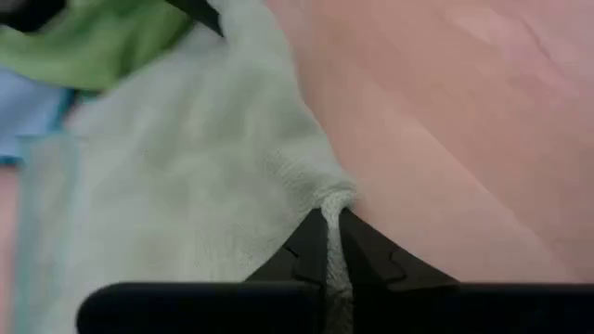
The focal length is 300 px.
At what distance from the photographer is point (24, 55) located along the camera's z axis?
9.12 inches

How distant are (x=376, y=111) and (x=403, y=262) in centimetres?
9.1

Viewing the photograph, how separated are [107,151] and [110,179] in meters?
0.024

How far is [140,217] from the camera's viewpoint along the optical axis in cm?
16.4

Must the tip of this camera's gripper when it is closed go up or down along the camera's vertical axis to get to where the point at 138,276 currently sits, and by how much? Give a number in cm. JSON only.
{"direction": "down", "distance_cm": 3.5}

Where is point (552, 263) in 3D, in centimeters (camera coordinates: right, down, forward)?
(8.2, 3.0, 9.6)

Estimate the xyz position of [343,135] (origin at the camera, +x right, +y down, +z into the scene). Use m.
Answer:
(0.022, -0.016, 0.144)

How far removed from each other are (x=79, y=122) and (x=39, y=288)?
0.118 m

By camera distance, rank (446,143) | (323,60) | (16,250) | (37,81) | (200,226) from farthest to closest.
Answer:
1. (37,81)
2. (16,250)
3. (323,60)
4. (200,226)
5. (446,143)

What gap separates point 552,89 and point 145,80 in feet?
0.758

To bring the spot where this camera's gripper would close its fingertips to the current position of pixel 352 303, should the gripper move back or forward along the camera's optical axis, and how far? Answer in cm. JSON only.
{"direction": "back", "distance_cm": 2.9}

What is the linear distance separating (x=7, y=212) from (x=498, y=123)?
0.310 meters

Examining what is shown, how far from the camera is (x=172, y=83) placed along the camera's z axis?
0.199 meters

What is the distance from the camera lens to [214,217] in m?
0.146

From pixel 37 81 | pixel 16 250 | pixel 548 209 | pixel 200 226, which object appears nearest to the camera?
pixel 548 209

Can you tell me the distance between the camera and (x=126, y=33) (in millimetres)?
219

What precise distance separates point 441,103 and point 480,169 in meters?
0.035

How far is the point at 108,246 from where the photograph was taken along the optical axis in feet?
0.538

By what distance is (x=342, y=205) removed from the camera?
11.2 cm

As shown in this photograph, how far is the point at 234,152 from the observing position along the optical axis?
156 mm

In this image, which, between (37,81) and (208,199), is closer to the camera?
(208,199)

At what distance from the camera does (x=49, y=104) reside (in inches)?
9.55

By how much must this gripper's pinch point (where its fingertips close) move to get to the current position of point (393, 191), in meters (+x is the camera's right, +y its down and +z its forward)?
(0.029, -0.009, 0.015)

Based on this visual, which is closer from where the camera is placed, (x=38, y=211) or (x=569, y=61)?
(x=569, y=61)

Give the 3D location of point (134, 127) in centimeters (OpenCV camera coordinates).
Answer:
(-10.7, -2.7, 19.6)

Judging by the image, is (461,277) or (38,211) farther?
(38,211)

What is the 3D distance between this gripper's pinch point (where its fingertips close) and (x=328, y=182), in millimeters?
17
